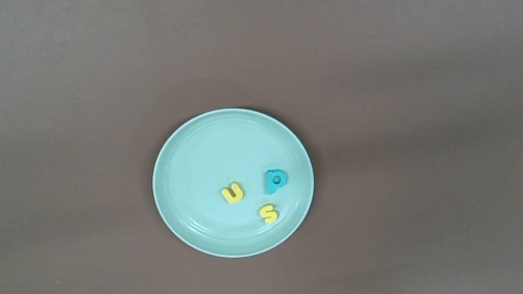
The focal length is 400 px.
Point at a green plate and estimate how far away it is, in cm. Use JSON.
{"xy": [190, 189], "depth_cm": 51.5}
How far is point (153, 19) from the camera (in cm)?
44.7
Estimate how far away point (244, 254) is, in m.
0.53
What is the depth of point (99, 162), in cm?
50.4
